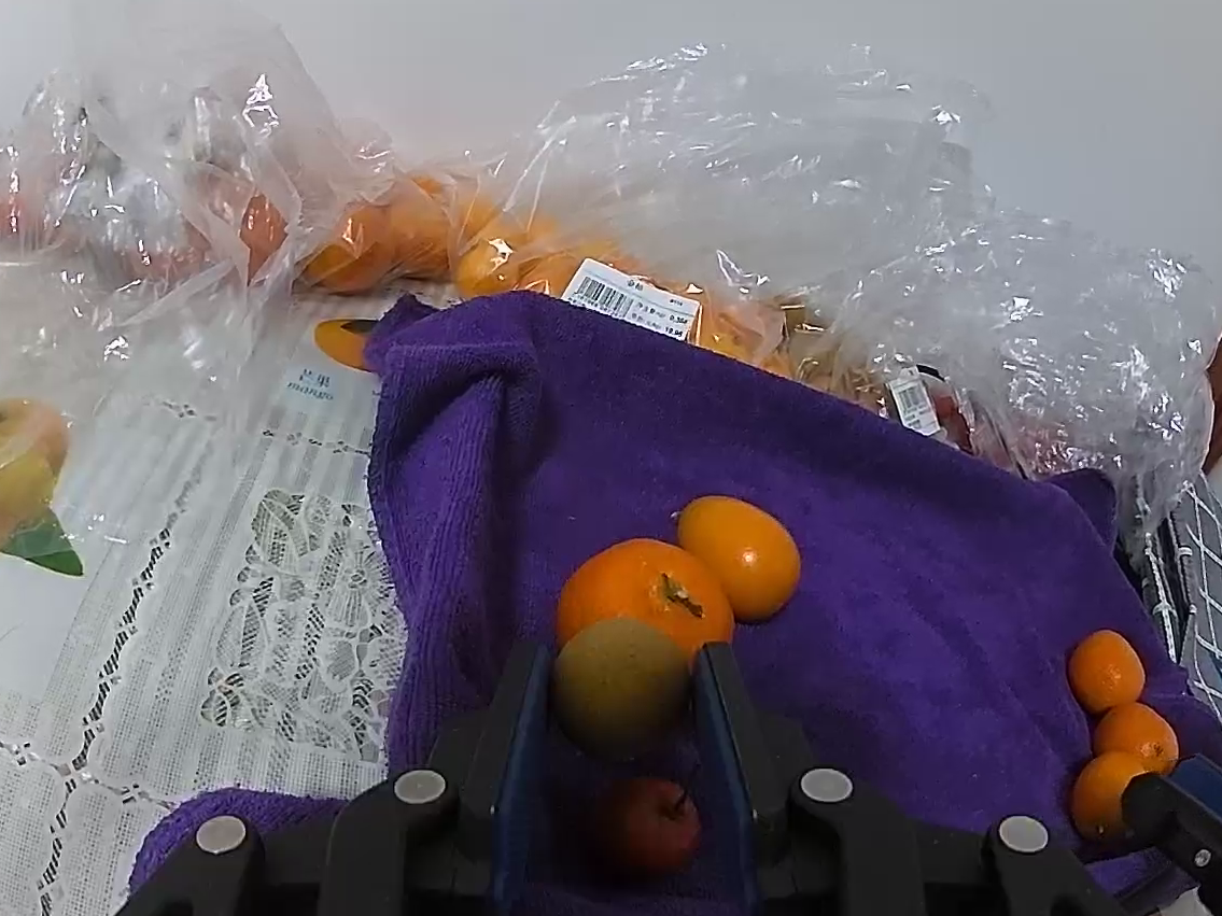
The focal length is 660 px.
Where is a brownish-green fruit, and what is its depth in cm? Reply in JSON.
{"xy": [618, 686], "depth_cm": 11.4}
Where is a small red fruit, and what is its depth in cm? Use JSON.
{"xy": [651, 823], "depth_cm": 12.1}
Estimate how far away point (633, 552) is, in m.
0.154
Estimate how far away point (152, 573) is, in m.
0.136
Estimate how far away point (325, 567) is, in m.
0.161
